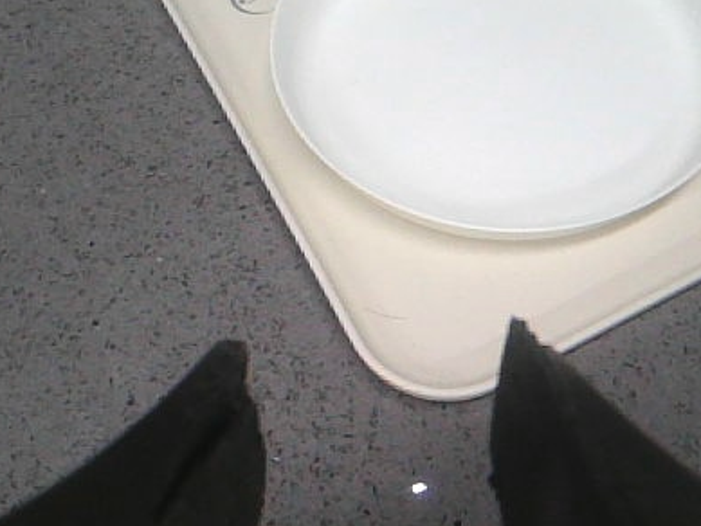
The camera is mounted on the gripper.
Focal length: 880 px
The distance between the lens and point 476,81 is 348 millimeters.
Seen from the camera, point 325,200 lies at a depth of 327 millimeters.
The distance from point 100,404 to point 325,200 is 104 millimeters.
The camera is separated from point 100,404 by 294 millimeters.
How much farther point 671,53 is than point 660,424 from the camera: 70 millimeters.
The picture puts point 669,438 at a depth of 275 millimeters.
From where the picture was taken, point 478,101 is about 343 millimeters away.
